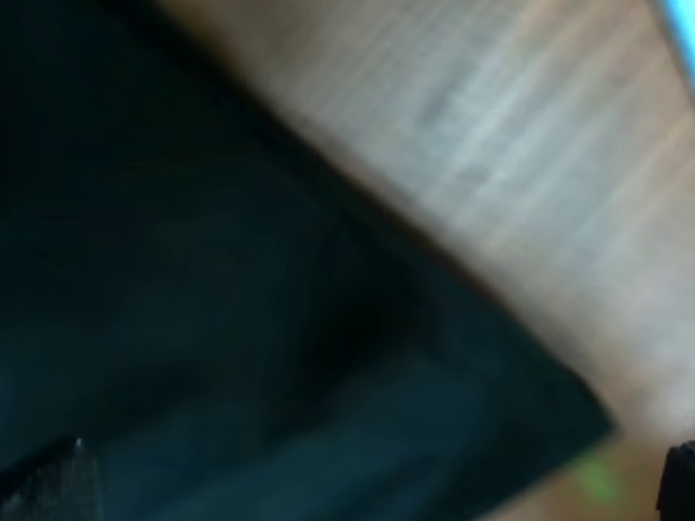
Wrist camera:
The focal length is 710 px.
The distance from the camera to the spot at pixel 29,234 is 144mm.
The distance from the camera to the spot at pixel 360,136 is 148mm.
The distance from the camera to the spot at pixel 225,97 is 137mm.
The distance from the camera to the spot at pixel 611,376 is 207mm.
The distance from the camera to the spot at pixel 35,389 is 165mm.
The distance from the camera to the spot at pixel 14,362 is 160mm.
